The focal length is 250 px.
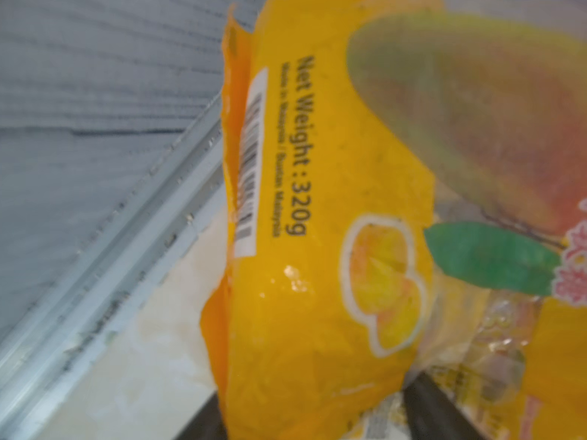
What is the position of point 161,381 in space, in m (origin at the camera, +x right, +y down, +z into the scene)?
(-0.058, 0.067, 0.114)

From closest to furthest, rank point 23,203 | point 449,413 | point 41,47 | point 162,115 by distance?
point 449,413 → point 41,47 → point 23,203 → point 162,115

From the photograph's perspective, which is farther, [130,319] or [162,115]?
[162,115]

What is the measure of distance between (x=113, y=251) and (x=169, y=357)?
0.257 feet

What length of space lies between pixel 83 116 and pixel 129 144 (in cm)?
2.7

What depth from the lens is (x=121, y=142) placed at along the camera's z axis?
0.154 m

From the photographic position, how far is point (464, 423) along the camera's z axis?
0.189 feet

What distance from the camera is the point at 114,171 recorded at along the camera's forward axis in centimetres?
16.0

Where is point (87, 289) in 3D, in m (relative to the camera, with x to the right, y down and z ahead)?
(-0.118, 0.038, 0.157)

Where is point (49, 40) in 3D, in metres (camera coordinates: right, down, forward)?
(-0.091, -0.063, 0.109)

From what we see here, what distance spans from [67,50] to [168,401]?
14.2 cm

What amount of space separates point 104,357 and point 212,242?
0.066 m

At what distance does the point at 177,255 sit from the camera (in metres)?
0.128

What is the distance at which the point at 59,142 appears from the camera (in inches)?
5.12

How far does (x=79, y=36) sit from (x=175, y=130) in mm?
63

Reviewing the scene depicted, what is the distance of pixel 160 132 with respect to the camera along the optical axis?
0.555ft

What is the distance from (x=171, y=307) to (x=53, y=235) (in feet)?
0.284

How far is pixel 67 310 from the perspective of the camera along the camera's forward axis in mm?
157

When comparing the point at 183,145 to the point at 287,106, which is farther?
the point at 183,145

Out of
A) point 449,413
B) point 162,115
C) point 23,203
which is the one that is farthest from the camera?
point 162,115

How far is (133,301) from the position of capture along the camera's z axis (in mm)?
129

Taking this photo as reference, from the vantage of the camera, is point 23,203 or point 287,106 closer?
point 287,106

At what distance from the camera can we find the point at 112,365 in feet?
0.386
